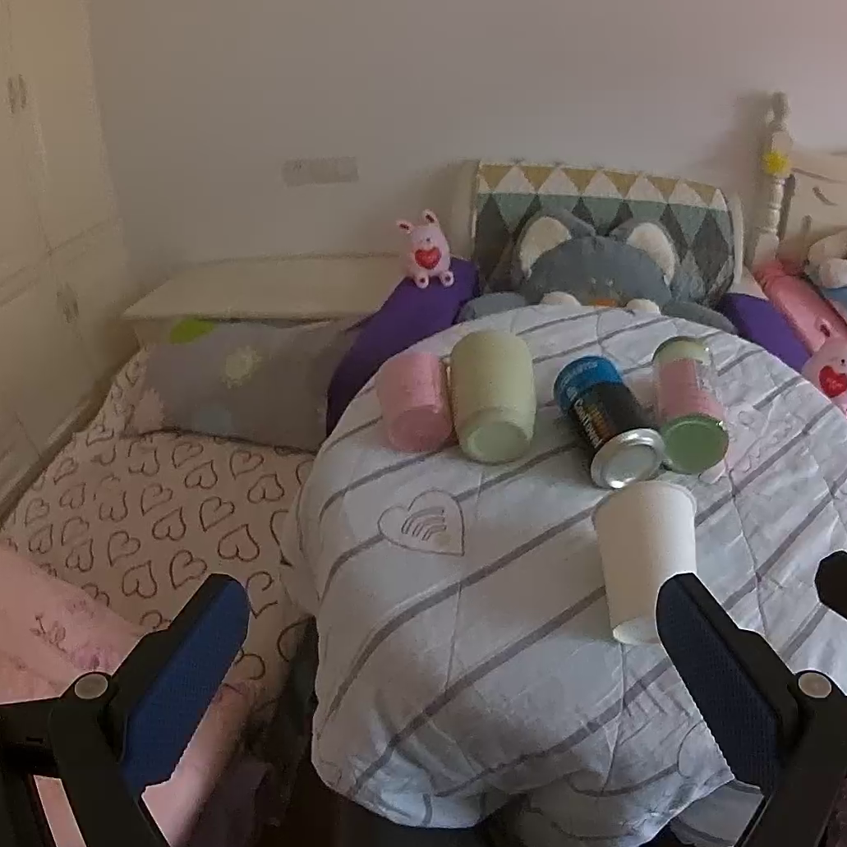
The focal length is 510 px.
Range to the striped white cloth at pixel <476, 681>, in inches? 11.0 in
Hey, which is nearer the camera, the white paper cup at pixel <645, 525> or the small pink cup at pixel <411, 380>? the white paper cup
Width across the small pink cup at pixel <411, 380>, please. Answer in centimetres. 5.7 cm
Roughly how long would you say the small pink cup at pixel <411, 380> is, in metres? 0.089 m
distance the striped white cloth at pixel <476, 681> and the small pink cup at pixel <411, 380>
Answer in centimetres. 24.8 cm
